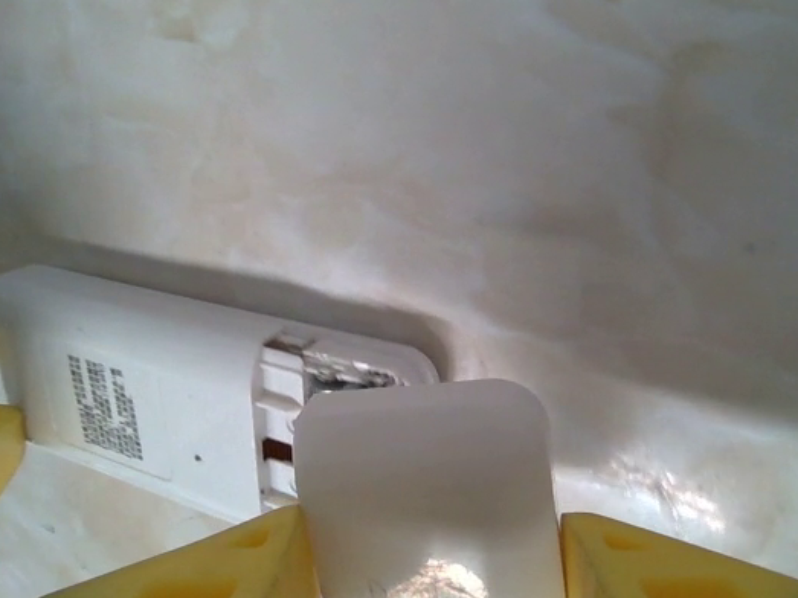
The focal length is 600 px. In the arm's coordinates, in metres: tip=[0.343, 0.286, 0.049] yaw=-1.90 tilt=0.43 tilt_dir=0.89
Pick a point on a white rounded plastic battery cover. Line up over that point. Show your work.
White rounded plastic battery cover: at (423, 461)
Where the gripper would land: (439, 541)
Gap right in the picture ≈ -0.001 m
Gap up in the picture ≈ 0.016 m
Picture right, in the arm's axes = (cos(yaw), sin(yaw)) = (cos(-1.90), sin(-1.90)) = (-0.323, -0.946)
Picture up, in the arm's axes = (-sin(yaw), cos(yaw)) = (0.946, -0.323)
Move = gap right * picture right + gap up * picture up = -0.001 * (-0.323, -0.946) + 0.016 * (0.946, -0.323) = (0.015, -0.004) m
New position = tip + move = (0.343, 0.286) + (0.015, -0.004) = (0.358, 0.282) m
Length of the move = sqrt(0.015^2 + (-0.004)^2) = 0.016 m
Lined up before the move (within 0.02 m)? 0.016 < 0.02, so yes
